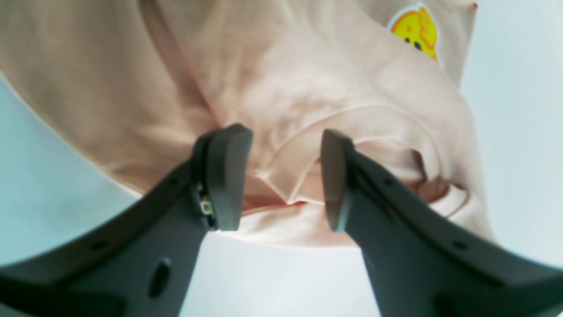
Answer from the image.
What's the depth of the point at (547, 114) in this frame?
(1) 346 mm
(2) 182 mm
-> (1)
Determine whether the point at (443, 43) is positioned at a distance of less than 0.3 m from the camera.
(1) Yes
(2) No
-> (1)
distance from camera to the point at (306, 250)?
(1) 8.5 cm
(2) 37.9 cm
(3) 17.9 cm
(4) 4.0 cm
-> (3)
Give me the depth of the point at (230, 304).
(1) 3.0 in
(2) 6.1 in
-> (2)
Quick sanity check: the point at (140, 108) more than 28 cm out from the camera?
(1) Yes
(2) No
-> (2)
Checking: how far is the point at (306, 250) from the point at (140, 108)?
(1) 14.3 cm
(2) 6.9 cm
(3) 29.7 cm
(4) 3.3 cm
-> (1)
